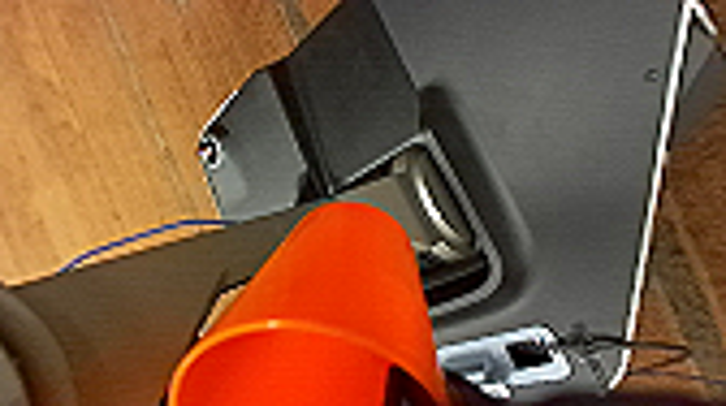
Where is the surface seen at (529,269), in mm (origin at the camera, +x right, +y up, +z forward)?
(163, -66, 381)

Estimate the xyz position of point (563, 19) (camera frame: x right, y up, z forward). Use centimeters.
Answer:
(18.3, 16.7, 35.4)

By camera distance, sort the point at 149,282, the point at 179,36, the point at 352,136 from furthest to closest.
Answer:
1. the point at 179,36
2. the point at 352,136
3. the point at 149,282

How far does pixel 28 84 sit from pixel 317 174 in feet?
5.56

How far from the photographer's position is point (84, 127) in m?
1.41

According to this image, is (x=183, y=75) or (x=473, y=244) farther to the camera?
(x=183, y=75)

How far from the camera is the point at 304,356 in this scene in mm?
132

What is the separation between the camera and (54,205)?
1.69 m

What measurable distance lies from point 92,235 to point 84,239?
0.300 ft

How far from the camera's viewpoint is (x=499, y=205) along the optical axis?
0.38m

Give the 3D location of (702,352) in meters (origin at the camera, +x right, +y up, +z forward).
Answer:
(0.530, -0.234, 0.608)

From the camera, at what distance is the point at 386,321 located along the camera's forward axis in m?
0.10

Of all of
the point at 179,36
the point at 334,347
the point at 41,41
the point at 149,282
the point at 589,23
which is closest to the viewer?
the point at 334,347

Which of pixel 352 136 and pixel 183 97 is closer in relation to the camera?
pixel 352 136

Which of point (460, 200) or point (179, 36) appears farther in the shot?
point (179, 36)

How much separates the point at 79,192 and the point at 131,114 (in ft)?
1.79

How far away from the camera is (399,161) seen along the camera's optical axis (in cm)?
37.7

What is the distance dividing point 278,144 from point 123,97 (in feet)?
3.13

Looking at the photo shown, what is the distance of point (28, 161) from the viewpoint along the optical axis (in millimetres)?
1735

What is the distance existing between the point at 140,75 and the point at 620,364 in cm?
131.9

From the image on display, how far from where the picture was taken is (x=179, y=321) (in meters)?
0.17

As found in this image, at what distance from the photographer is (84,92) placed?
135.6 centimetres

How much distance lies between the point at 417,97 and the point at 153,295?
368 millimetres
